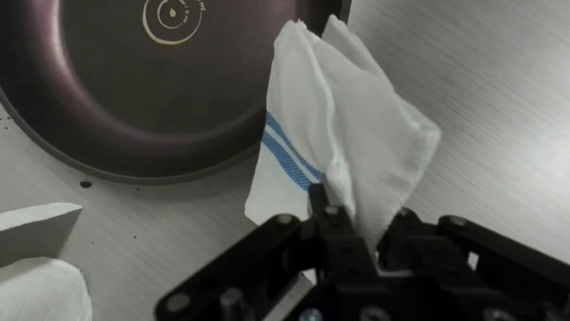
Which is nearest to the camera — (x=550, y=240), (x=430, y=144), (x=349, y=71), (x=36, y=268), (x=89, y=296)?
(x=430, y=144)

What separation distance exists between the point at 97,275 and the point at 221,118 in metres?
0.206

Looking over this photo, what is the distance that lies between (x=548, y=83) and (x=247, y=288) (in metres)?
0.315

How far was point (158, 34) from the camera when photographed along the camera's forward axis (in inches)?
12.37

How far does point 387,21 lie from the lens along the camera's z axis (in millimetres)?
292

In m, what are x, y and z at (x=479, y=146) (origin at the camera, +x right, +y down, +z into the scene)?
(0.171, -0.013, 0.285)

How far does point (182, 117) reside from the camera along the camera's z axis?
31.5 centimetres

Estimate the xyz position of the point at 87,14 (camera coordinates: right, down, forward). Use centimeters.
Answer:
(-19.2, -14.4, 31.9)

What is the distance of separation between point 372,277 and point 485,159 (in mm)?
252

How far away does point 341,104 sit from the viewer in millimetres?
149

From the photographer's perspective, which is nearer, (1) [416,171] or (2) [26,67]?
(1) [416,171]

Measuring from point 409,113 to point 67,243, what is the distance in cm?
35.9

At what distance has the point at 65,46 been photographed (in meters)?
0.318

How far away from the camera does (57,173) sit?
1.102 ft

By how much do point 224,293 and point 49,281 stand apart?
30.3 centimetres

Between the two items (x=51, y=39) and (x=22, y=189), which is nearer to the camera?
(x=51, y=39)

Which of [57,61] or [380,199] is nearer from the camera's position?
[380,199]

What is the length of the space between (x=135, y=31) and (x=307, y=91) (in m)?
0.240

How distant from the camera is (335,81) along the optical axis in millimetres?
152

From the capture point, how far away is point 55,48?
31.5 cm

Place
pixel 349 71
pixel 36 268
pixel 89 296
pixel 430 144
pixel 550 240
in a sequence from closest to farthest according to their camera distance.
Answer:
pixel 430 144 → pixel 349 71 → pixel 550 240 → pixel 36 268 → pixel 89 296

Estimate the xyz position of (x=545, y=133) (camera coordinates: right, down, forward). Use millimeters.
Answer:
(222, -24, 278)

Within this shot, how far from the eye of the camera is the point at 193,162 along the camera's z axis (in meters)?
0.283
